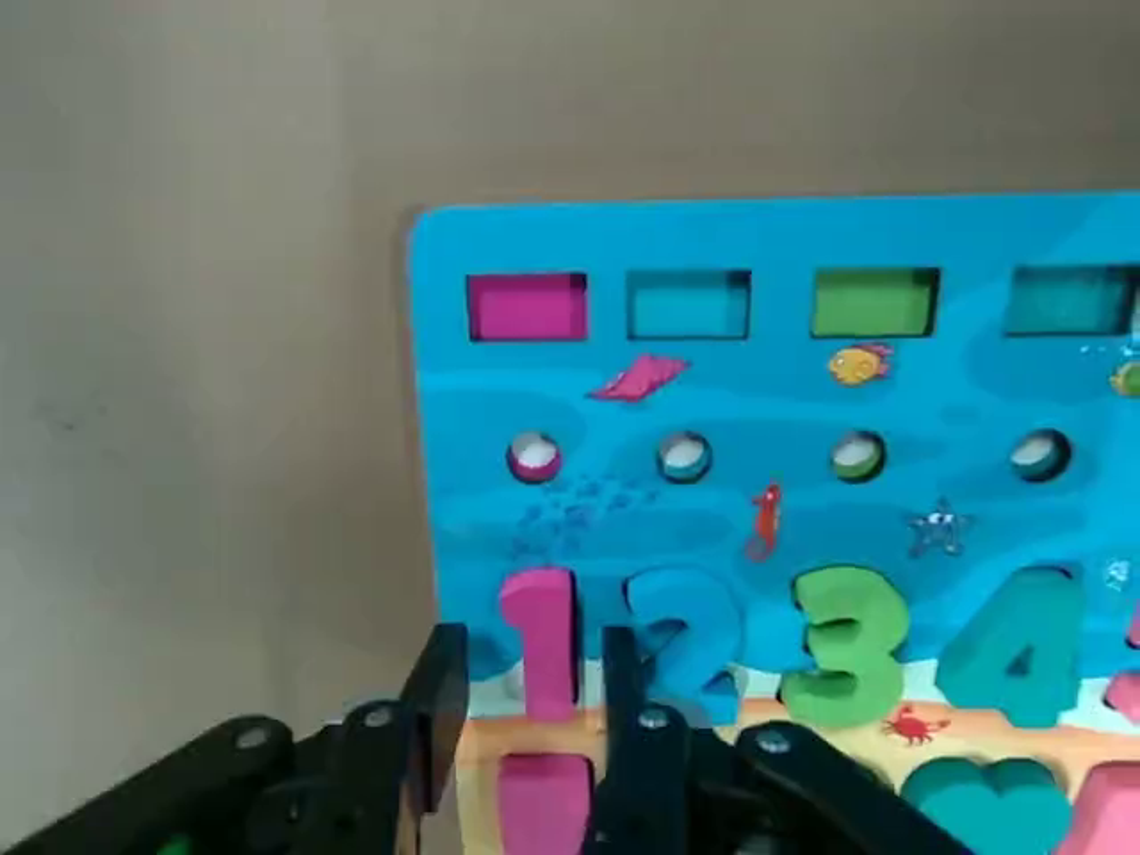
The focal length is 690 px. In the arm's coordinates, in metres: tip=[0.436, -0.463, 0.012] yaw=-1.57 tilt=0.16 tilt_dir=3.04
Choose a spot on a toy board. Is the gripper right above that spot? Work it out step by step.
Toy board: pixel (806, 440)
Spot straight below the gripper: (537, 652)
Offset right in the picture ≈ 0.058 m
Offset up in the picture ≈ 0.050 m
Picture right, in the arm's axes = (cos(yaw), sin(yaw)) = (cos(-1.57), sin(-1.57)) = (0.001, -1.000)
Picture up, in the arm's axes = (-sin(yaw), cos(yaw)) = (1.000, 0.001)
Move = offset right × picture right + offset up × picture up = 0.058 × (0.001, -1.000) + 0.050 × (1.000, 0.001) = (0.050, -0.058) m
Target = tip + move = (0.436, -0.463) + (0.050, -0.058) = (0.486, -0.521) m
Distance to move = √(0.050² + (-0.058)²) = 0.077 m
Lined up (within 0.02 m)? 0.077 ≥ 0.02, so no
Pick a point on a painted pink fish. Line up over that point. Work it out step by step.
Painted pink fish: pixel (651, 373)
Spot straight below the gripper: (537, 652)
Offset right in the picture ≈ 0.025 m
Offset up in the picture ≈ 0.065 m
Picture right, in the arm's axes = (cos(yaw), sin(yaw)) = (cos(-1.57), sin(-1.57)) = (0.001, -1.000)
Picture up, in the arm's axes = (-sin(yaw), cos(yaw)) = (1.000, 0.001)
Move = offset right × picture right + offset up × picture up = 0.025 × (0.001, -1.000) + 0.065 × (1.000, 0.001) = (0.065, -0.025) m
Target = tip + move = (0.436, -0.463) + (0.065, -0.025) = (0.501, -0.488) m
Distance to move = √(0.065² + (-0.025)²) = 0.070 m
Lined up to begin with (within 0.02 m)? 0.070 ≥ 0.02, so no
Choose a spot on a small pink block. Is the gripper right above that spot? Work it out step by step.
Small pink block: pixel (544, 788)
Spot straight below the gripper: (537, 652)
Offset right in the picture ≈ 0.001 m
Offset up in the picture ≈ -0.040 m
Picture right, in the arm's axes = (cos(yaw), sin(yaw)) = (cos(-1.57), sin(-1.57)) = (0.001, -1.000)
Picture up, in the arm's axes = (-sin(yaw), cos(yaw)) = (1.000, 0.001)
Move = offset right × picture right + offset up × picture up = 0.001 × (0.001, -1.000) + (-0.040) × (1.000, 0.001) = (-0.040, -0.001) m
Target = tip + move = (0.436, -0.463) + (-0.040, -0.001) = (0.396, -0.464) m
Distance to move = √((-0.040)² + (-0.001)²) = 0.040 m
Lined up (within 0.02 m)? 0.040 ≥ 0.02, so no
